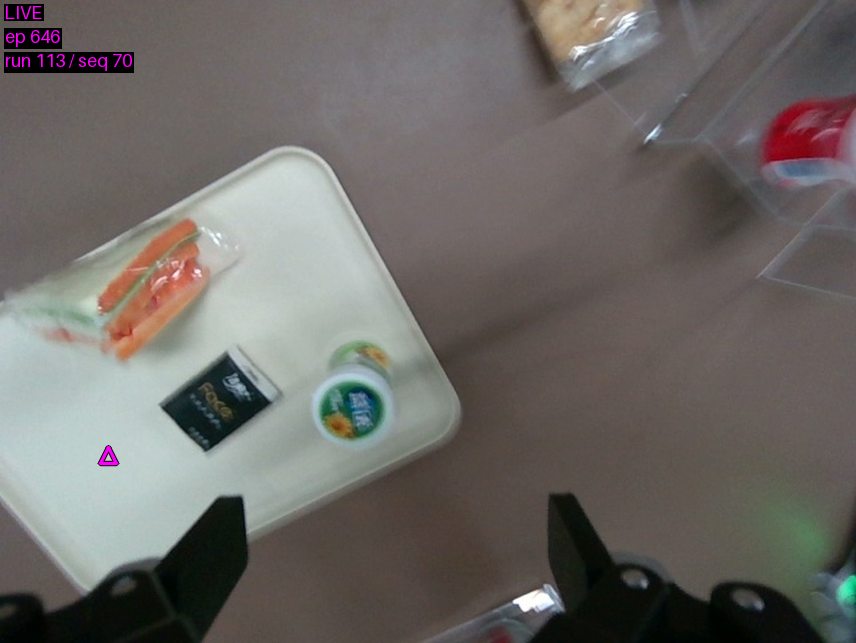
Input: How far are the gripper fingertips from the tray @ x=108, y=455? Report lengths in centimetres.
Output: ~39.3 cm
